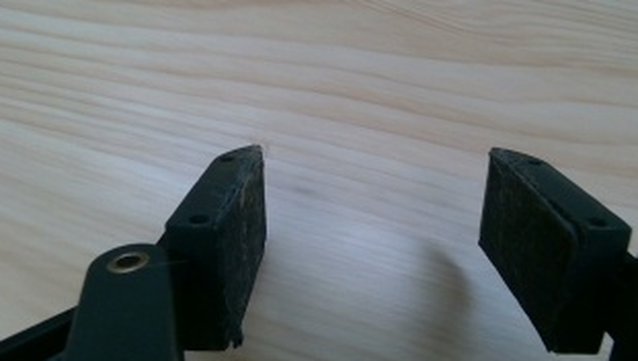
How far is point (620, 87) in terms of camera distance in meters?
0.151

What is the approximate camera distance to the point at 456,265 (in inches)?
4.52

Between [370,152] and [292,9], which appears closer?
[370,152]

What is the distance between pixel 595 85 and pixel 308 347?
0.430ft

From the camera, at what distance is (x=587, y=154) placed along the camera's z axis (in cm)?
13.5

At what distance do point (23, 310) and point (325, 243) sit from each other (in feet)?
0.231

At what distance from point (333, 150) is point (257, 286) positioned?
0.044 metres

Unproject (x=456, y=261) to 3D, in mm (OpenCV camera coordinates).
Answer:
(36, 21, 115)

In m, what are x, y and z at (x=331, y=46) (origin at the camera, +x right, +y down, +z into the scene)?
(0.004, -0.046, 0.150)

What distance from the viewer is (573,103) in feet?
0.476

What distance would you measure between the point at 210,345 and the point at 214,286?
0.010 meters

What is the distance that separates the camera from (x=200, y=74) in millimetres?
140

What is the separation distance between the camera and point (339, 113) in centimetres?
13.6

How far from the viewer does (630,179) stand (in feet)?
0.433

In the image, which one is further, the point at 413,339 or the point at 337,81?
the point at 337,81

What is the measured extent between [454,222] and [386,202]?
0.019m

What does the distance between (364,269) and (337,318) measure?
0.046ft

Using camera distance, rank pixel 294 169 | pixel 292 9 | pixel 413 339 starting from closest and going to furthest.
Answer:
1. pixel 413 339
2. pixel 294 169
3. pixel 292 9

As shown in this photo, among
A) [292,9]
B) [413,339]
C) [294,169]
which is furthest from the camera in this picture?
[292,9]

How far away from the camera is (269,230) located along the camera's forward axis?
118mm

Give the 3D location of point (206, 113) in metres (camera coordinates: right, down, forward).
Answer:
(-0.033, -0.020, 0.133)

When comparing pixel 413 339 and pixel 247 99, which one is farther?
pixel 247 99

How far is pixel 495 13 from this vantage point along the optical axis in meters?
0.165
